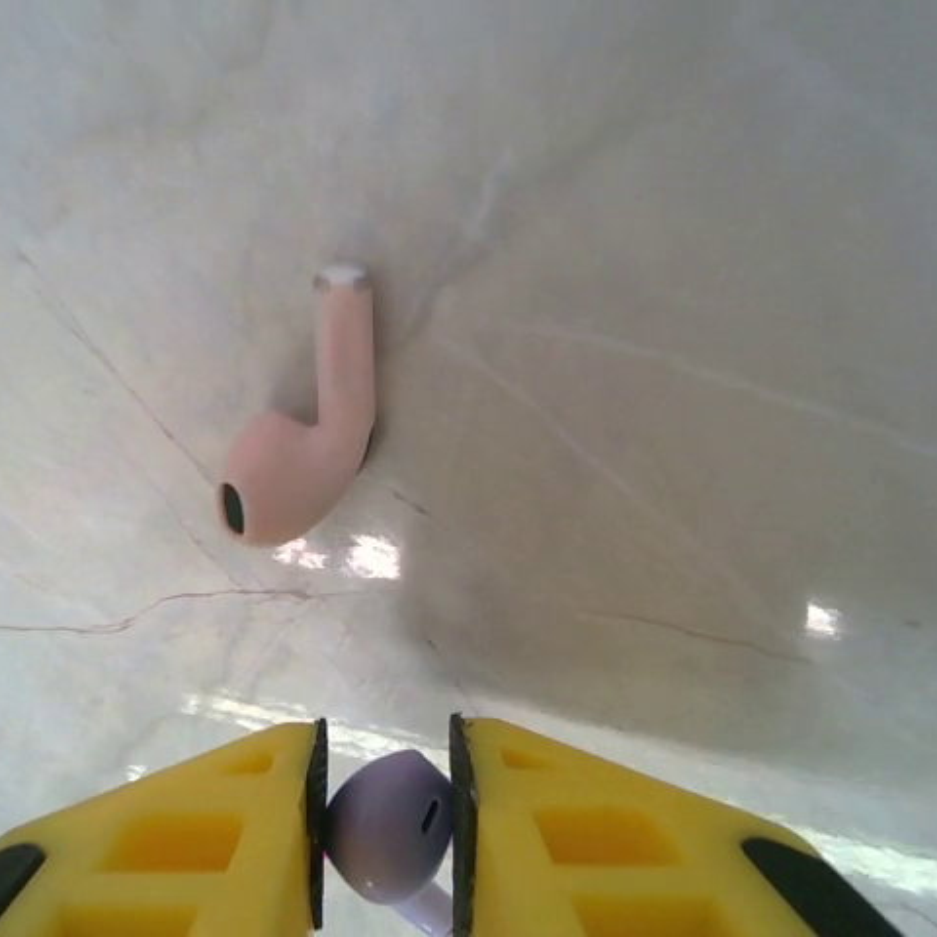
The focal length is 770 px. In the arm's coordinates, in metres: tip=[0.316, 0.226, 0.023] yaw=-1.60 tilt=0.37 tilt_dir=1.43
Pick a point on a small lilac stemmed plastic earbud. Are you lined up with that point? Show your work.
Small lilac stemmed plastic earbud: pixel (389, 824)
Where the gripper would land: (387, 760)
Offset right in the picture ≈ 0.004 m
Offset up in the picture ≈ 0.001 m
Picture right, in the arm's axes = (cos(yaw), sin(yaw)) = (cos(-1.60), sin(-1.60)) = (-0.029, -1.000)
Picture up, in the arm's axes = (-sin(yaw), cos(yaw)) = (1.000, -0.029)
Move = offset right × picture right + offset up × picture up = 0.004 × (-0.029, -1.000) + 0.001 × (1.000, -0.029) = (0.001, -0.004) m
Target = tip + move = (0.316, 0.226) + (0.001, -0.004) = (0.317, 0.222) m
Length of the move = √(0.001² + (-0.004)²) = 0.004 m
Lined up (within 0.02 m)? 0.004 < 0.02, so yes
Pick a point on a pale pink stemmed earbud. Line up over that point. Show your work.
Pale pink stemmed earbud: pixel (299, 453)
Where the gripper would land: (387, 760)
Offset right in the picture ≈ -0.011 m
Offset up in the picture ≈ 0.037 m
Picture right, in the arm's axes = (cos(yaw), sin(yaw)) = (cos(-1.60), sin(-1.60)) = (-0.029, -1.000)
Picture up, in the arm's axes = (-sin(yaw), cos(yaw)) = (1.000, -0.029)
Move = offset right × picture right + offset up × picture up = -0.011 × (-0.029, -1.000) + 0.037 × (1.000, -0.029) = (0.037, 0.010) m
Target = tip + move = (0.316, 0.226) + (0.037, 0.010) = (0.353, 0.236) m
Length of the move = √(0.037² + 0.010²) = 0.038 m
Lined up already (within 0.02 m)? 0.038 ≥ 0.02, so no
